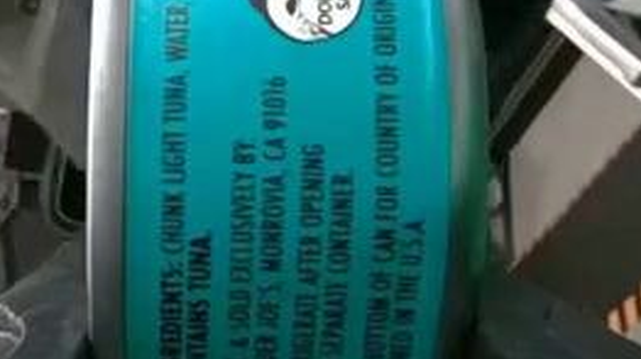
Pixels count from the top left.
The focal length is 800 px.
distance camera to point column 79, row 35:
134 mm
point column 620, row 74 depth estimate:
503 mm
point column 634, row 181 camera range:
2188 mm
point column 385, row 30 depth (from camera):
75 mm
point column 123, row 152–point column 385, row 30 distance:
27 mm
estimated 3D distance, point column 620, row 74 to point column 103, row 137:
477 mm
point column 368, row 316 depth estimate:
77 mm
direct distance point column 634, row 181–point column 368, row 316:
2250 mm
